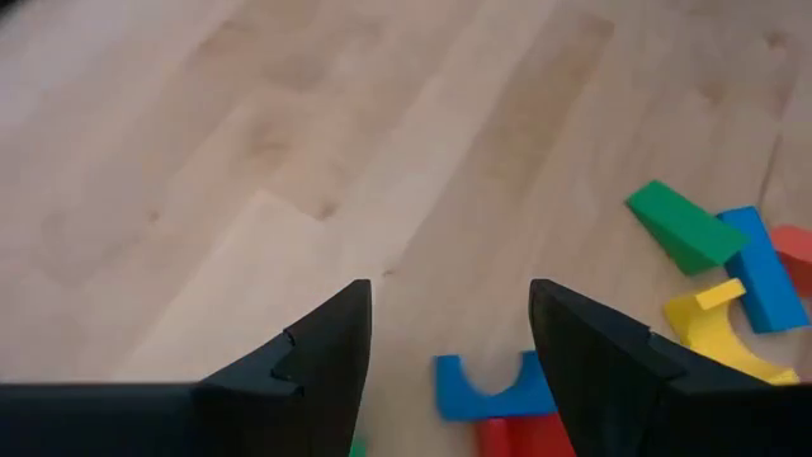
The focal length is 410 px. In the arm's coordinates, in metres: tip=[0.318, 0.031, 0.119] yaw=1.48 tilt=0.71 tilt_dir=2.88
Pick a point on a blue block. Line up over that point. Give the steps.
Blue block: at (774, 306)
Spot straight below the gripper: (396, 345)
Offset right in the image ≈ 0.221 m
Offset up in the image ≈ 0.021 m
Image right, in the arm's axes = (cos(yaw), sin(yaw)) = (cos(1.48), sin(1.48)) = (0.091, 0.996)
Image up, in the arm's axes = (-sin(yaw), cos(yaw)) = (-0.996, 0.091)
Move = offset right · image right + offset up · image up = 0.221 · (0.091, 0.996) + 0.021 · (-0.996, 0.091) = (-0.001, 0.222) m
Target = tip + move = (0.318, 0.031) + (-0.001, 0.222) = (0.317, 0.253) m
Length of the move = √((-0.001)² + 0.222²) = 0.222 m
Lined up already (within 0.02 m)? 0.222 ≥ 0.02, so no
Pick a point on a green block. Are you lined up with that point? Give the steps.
Green block: at (700, 241)
Spot straight below the gripper: (396, 345)
Offset right in the image ≈ 0.178 m
Offset up in the image ≈ 0.057 m
Image right, in the arm's axes = (cos(yaw), sin(yaw)) = (cos(1.48), sin(1.48)) = (0.091, 0.996)
Image up, in the arm's axes = (-sin(yaw), cos(yaw)) = (-0.996, 0.091)
Move = offset right · image right + offset up · image up = 0.178 · (0.091, 0.996) + 0.057 · (-0.996, 0.091) = (-0.041, 0.182) m
Target = tip + move = (0.318, 0.031) + (-0.041, 0.182) = (0.277, 0.213) m
Length of the move = √((-0.041)² + 0.182²) = 0.187 m
Lined up (within 0.02 m)? 0.187 ≥ 0.02, so no
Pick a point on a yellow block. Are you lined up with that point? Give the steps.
Yellow block: at (698, 310)
Spot straight below the gripper: (396, 345)
Offset right in the image ≈ 0.162 m
Offset up in the image ≈ 0.017 m
Image right, in the arm's axes = (cos(yaw), sin(yaw)) = (cos(1.48), sin(1.48)) = (0.091, 0.996)
Image up, in the arm's axes = (-sin(yaw), cos(yaw)) = (-0.996, 0.091)
Move = offset right · image right + offset up · image up = 0.162 · (0.091, 0.996) + 0.017 · (-0.996, 0.091) = (-0.002, 0.163) m
Target = tip + move = (0.318, 0.031) + (-0.002, 0.163) = (0.316, 0.194) m
Length of the move = √((-0.002)² + 0.163²) = 0.163 m
Lined up (within 0.02 m)? 0.163 ≥ 0.02, so no
